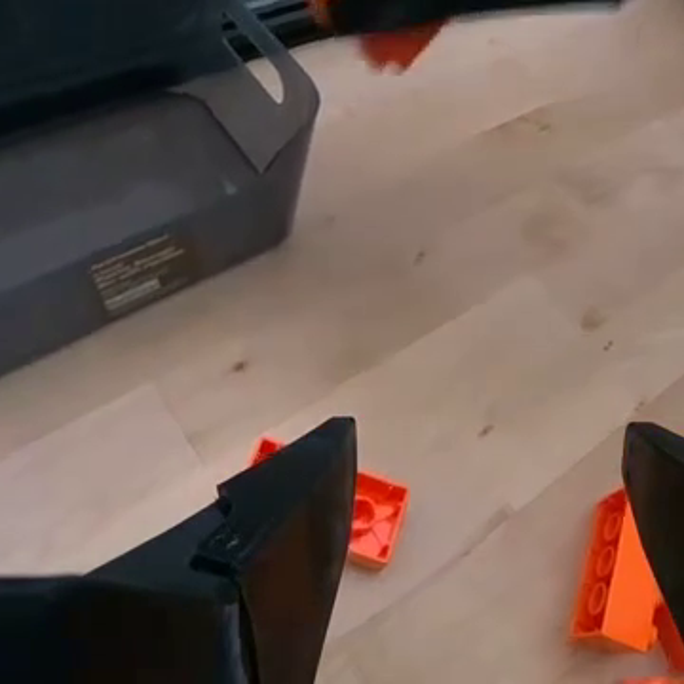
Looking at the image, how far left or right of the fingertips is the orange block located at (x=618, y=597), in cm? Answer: right by 6.3 centimetres
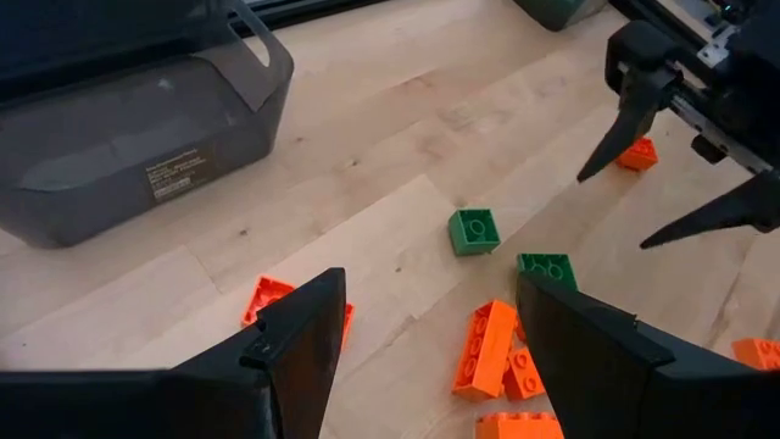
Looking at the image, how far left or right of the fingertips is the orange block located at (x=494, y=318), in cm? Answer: right by 6.0 centimetres
